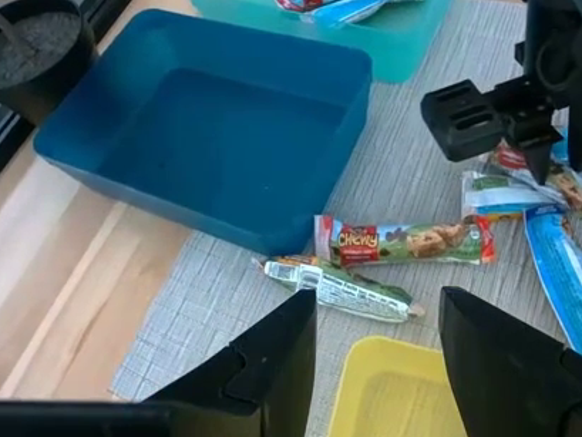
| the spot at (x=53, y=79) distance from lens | 42.0 centimeters. |
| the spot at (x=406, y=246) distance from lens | 34.6 centimeters. |
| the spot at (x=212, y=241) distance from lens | 41.0 centimeters. |
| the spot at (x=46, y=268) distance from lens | 43.2 centimeters. |
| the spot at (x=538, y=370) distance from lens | 6.2 centimeters. |
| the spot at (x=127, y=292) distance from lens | 40.4 centimeters. |
